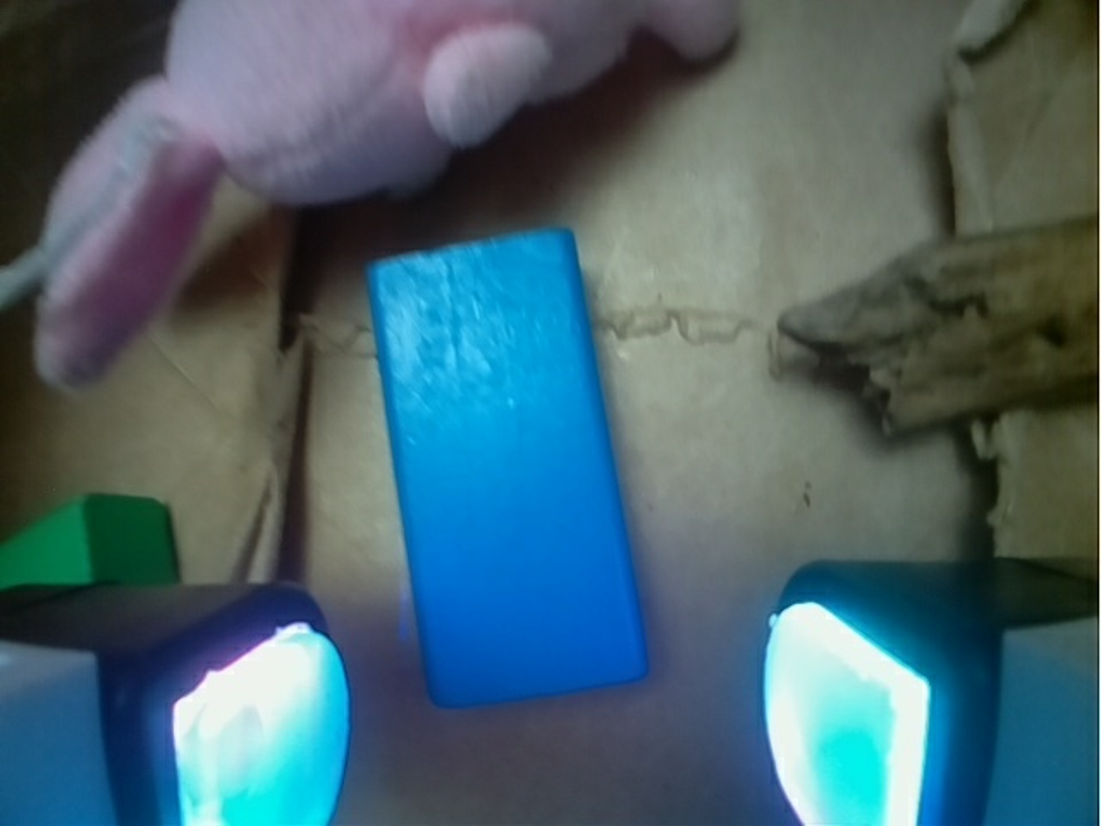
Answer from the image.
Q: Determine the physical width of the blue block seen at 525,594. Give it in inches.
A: 1.1 inches
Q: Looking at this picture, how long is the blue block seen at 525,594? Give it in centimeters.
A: 6.0 centimeters
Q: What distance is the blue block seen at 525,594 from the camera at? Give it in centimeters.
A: 7.3 centimeters
